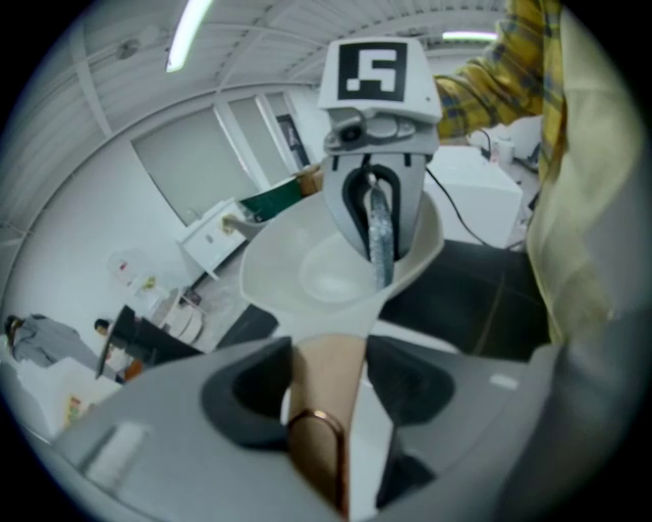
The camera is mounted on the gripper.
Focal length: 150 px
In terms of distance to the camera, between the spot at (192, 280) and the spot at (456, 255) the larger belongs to the spot at (192, 280).
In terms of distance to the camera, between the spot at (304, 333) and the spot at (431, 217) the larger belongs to the spot at (431, 217).
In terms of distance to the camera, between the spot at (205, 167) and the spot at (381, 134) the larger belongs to the spot at (205, 167).
